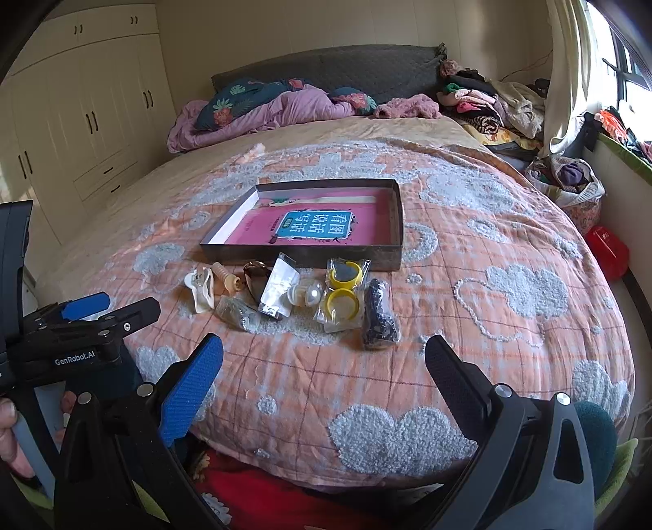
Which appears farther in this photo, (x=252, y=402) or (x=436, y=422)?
(x=252, y=402)

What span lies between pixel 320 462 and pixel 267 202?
19.12 inches

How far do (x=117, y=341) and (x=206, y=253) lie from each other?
28.0 cm

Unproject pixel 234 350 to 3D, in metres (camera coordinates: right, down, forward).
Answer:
(-0.102, 0.095, 0.263)

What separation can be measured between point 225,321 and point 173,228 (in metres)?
0.36

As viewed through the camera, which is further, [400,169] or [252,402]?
[400,169]

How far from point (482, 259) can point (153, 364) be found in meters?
0.48

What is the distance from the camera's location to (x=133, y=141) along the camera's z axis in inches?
68.33

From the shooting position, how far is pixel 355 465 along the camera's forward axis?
0.616 feet

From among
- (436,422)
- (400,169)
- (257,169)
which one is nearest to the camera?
(436,422)

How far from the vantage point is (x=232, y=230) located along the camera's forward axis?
447mm

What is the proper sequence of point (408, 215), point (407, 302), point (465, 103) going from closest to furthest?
point (407, 302)
point (408, 215)
point (465, 103)

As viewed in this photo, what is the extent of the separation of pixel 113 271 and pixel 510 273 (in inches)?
29.42

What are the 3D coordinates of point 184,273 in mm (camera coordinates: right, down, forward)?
(-233, 10, 372)

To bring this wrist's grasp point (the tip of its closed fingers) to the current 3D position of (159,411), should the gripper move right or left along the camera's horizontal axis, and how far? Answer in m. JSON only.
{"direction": "left", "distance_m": 0.056}

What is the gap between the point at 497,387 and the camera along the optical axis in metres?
0.06

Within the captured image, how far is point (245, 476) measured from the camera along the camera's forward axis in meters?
0.25

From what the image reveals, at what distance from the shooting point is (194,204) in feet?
1.97

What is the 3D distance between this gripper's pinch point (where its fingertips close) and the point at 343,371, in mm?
125

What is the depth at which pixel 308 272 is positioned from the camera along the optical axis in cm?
34.1

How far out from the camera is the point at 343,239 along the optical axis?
38.2 centimetres

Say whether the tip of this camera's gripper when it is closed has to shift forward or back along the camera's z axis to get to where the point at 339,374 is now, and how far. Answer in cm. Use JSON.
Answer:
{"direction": "forward", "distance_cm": 10.2}

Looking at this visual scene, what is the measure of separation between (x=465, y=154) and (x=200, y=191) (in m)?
0.86

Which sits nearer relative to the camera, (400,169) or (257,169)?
(400,169)

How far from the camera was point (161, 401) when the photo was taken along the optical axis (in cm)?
6.2

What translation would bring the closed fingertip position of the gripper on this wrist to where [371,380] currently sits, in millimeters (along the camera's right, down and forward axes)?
(44, 71, 91)

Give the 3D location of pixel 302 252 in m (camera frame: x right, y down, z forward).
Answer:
(-0.028, -0.019, 0.328)
